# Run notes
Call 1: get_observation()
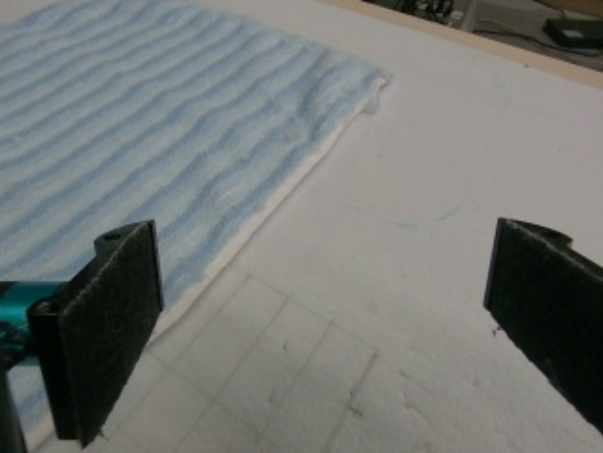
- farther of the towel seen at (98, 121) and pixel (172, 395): the towel seen at (98, 121)
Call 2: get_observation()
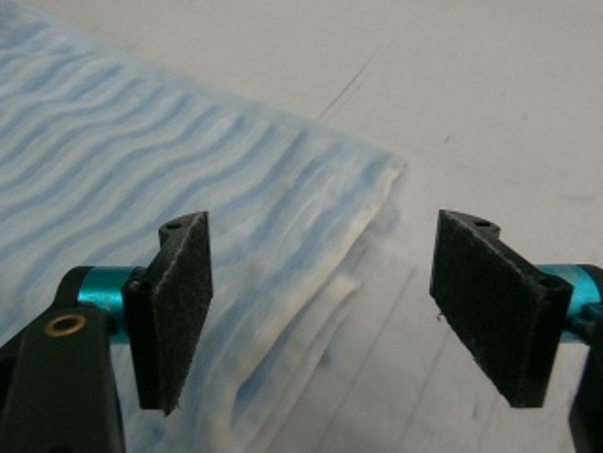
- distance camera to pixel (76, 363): 2.2 in
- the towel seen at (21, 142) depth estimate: 8.2 in
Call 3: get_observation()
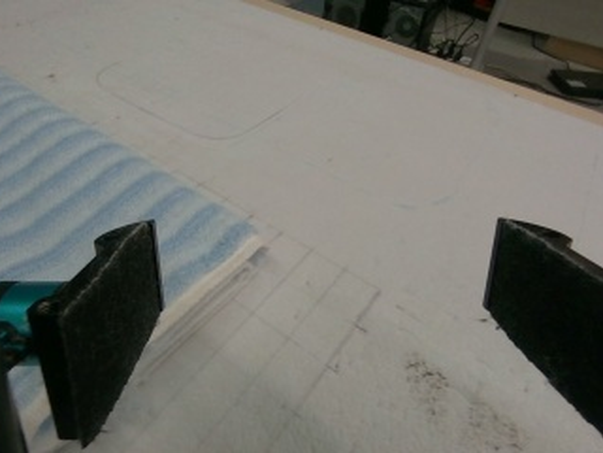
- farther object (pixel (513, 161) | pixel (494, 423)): pixel (513, 161)
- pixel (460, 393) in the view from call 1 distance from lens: 5.8 in
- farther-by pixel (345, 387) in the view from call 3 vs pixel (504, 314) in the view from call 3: 2.6 in
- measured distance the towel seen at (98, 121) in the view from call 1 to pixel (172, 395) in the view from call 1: 6.5 in
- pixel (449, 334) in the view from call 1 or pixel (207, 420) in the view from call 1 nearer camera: pixel (207, 420) in the view from call 1
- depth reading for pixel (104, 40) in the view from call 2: 10.3 in
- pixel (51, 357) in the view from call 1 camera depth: 2.4 in
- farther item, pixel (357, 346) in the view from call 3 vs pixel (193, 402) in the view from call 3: pixel (357, 346) in the view from call 3
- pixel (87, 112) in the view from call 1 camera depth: 9.1 in
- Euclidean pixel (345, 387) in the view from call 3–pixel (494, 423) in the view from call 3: 2.3 in
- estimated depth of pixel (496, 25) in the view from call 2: 9.6 in
